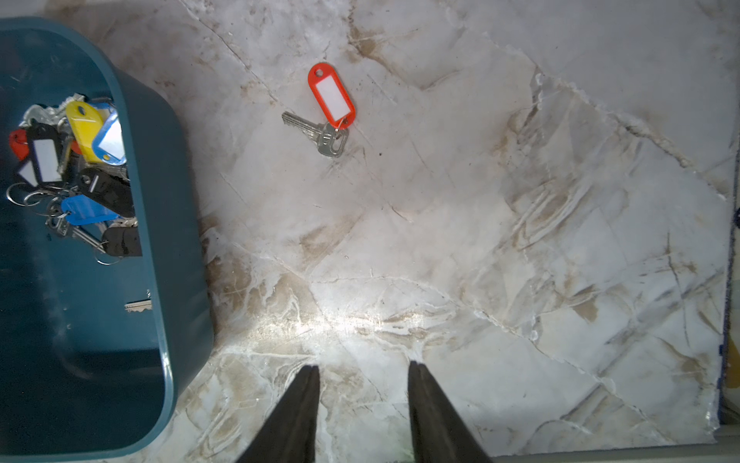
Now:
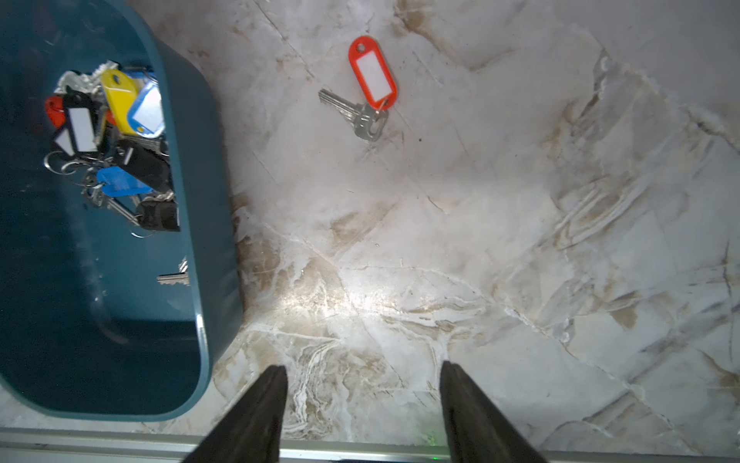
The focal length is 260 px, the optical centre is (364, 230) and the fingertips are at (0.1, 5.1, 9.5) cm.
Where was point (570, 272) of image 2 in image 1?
[531, 270]
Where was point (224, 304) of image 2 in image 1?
[192, 326]
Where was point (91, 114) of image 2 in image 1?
[57, 144]
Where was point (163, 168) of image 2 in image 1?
[129, 193]
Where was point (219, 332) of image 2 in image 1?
[187, 355]
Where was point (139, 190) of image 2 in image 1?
[106, 217]
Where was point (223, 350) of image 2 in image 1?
[193, 375]
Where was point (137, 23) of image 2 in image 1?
[98, 57]
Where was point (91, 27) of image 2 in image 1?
[59, 62]
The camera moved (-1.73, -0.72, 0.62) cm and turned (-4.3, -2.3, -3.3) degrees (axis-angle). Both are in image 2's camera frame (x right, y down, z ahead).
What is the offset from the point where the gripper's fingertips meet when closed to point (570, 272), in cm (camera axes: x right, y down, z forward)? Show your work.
Same point in image 1: (531, 270)
Lens distortion: small
With the camera's turn undone = (531, 270) rotated by (4.3, 2.3, 3.3) degrees = (542, 261)
Parallax in x = 542 - 570 = -28 px
Pixels from centre = 542 - 364 = 178 px
Depth = (focal length * move right - pixels from centre * move ahead) / parallax = (260 * (-1.73) - 178 * 0.62) / (-28) = (-449.8 - 110.36) / (-28) = -560.16 / (-28) = 20.0 cm
Right of the camera: about 15.9 cm
Down from the camera: about 3.0 cm
Offset = (right, down, depth) - fingertips = (15.9, 3.0, 20.0) - (0.1, 5.1, 9.5) = (15.8, -2.1, 10.5) cm
Between the fingers? no
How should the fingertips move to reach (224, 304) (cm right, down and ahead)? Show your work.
Same point in image 1: (192, 326)
Lens distortion: small
With the camera's turn undone = (192, 326) rotated by (4.3, 2.3, 3.3) degrees = (206, 293)
Parallax in x = 206 - 224 = -18 px
Pixels from centre = 206 - 364 = -158 px
Depth = (focal length * move right - pixels from centre * move ahead) / parallax = (260 * (-1.73) - (-158) * 0.62) / (-18) = (-449.8 - (-97.96)) / (-18) = -351.84 / (-18) = 19.5 cm
Right of the camera: about -10.5 cm
Down from the camera: about 5.2 cm
Offset = (right, down, depth) - fingertips = (-10.5, 5.2, 19.5) - (0.1, 5.1, 9.5) = (-10.6, 0.1, 10.0) cm
Between the fingers? no
